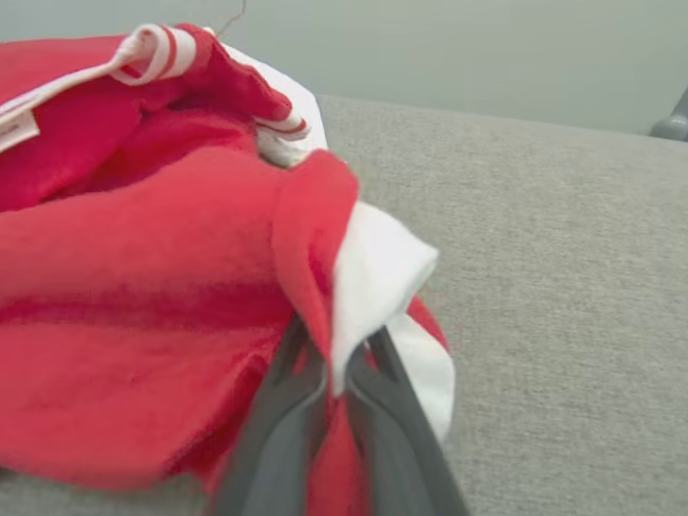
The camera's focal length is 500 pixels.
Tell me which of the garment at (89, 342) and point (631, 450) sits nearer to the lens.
the garment at (89, 342)
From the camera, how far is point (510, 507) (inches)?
5.8 in
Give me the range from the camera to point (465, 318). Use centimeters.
19.4 cm
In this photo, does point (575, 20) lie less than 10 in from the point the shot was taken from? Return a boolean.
false
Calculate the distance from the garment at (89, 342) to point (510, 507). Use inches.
5.2 in
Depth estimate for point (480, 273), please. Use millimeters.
212 mm
